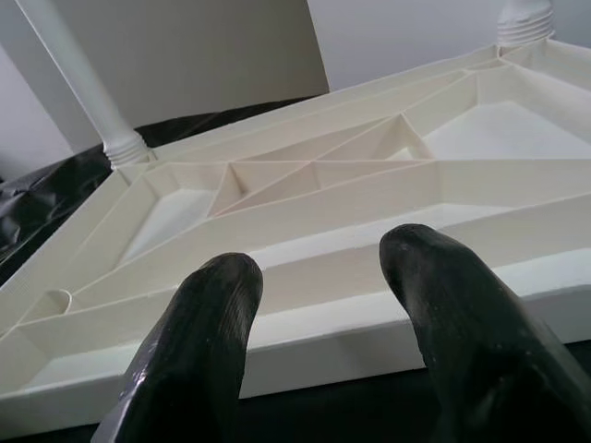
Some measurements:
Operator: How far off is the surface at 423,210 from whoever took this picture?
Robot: It's about 19.6 centimeters away.
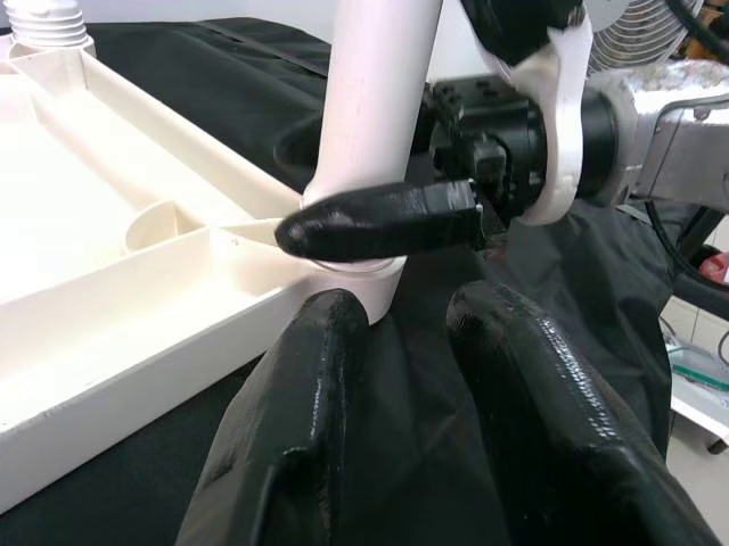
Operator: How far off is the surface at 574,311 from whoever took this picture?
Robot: It's about 29.1 centimeters away.
